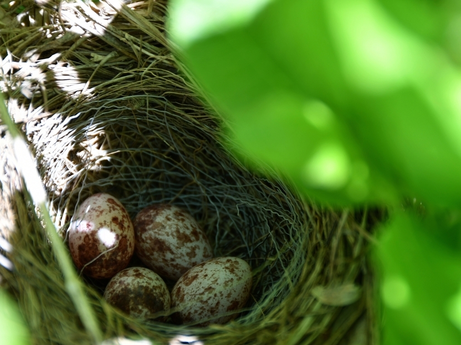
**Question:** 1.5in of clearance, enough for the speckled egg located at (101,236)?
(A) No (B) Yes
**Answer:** B

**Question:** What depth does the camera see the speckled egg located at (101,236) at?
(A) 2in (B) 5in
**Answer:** B

